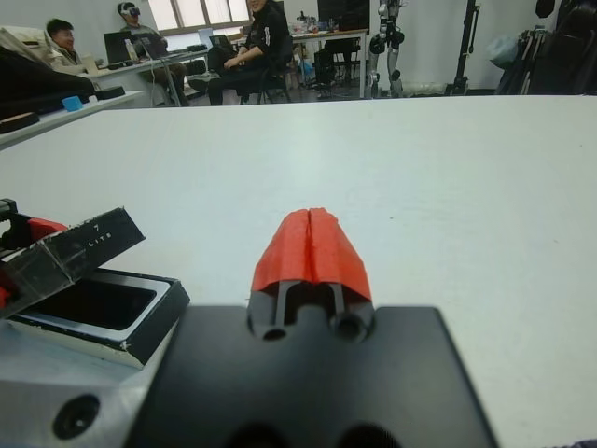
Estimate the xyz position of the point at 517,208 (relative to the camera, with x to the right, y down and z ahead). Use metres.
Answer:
(0.183, -0.029, 0.241)

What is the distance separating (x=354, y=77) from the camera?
3097 millimetres

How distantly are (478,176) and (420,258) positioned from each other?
0.520 feet

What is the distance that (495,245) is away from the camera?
205 millimetres

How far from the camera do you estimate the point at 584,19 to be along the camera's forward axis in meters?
1.089

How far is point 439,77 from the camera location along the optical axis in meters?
2.715

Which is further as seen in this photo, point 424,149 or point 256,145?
point 256,145

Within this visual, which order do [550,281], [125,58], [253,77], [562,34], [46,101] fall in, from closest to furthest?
[550,281]
[46,101]
[562,34]
[253,77]
[125,58]

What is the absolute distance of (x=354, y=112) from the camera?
570 millimetres

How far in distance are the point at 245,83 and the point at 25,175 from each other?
216.4 centimetres

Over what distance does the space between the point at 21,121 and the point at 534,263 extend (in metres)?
1.196

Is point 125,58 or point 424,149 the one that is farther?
point 125,58

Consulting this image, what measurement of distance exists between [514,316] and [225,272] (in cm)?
18.9

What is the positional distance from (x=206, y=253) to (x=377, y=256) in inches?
5.50

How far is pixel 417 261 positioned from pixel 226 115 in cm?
63.3

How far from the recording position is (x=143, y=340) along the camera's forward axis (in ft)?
0.513

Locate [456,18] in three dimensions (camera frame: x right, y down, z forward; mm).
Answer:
(1316, -1974, 2416)

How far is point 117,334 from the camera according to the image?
150 millimetres

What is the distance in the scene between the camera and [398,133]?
1.436 feet

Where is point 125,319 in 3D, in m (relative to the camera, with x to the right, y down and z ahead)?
(-0.104, 0.044, 0.158)

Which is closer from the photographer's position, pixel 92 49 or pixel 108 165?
pixel 108 165

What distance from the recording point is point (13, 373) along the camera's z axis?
0.158 m

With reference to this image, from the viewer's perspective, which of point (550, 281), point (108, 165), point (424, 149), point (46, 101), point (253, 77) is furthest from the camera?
point (253, 77)
